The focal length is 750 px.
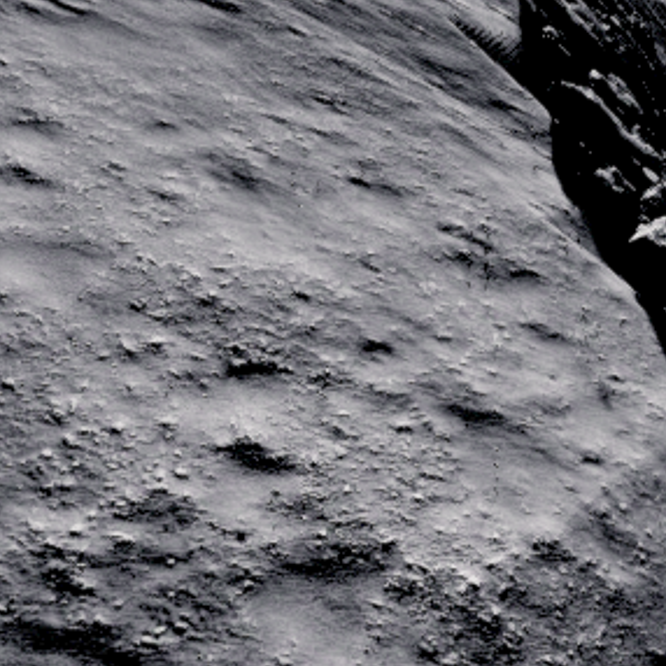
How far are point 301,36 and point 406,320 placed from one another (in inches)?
267

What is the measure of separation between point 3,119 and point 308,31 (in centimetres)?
582

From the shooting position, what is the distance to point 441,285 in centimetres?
891

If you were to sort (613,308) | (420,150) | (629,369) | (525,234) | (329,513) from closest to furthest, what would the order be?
1. (329,513)
2. (629,369)
3. (613,308)
4. (525,234)
5. (420,150)

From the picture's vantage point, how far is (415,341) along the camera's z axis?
26.5ft

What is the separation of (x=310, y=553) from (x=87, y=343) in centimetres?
274

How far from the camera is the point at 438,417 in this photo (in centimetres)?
728

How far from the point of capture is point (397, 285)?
8683mm

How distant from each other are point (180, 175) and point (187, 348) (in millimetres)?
2791

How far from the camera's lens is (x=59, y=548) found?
18.2ft

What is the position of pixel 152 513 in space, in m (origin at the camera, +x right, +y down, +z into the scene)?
(-1.28, 1.35, 5.85)

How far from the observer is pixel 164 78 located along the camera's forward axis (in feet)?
35.3

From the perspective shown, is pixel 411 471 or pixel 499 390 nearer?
pixel 411 471

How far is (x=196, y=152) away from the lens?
964 cm

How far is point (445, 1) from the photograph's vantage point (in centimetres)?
1695

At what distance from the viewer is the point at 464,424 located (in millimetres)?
7289

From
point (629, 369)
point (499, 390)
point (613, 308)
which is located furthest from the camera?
point (613, 308)

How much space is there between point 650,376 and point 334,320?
4045mm

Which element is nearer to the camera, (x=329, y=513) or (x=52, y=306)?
(x=329, y=513)

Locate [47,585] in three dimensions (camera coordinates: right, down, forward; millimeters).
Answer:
(-1816, 1685, 5322)

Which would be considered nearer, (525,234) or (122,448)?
(122,448)

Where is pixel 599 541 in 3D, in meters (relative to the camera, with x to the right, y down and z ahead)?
(2.52, 1.98, 6.60)

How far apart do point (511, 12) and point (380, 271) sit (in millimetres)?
13463
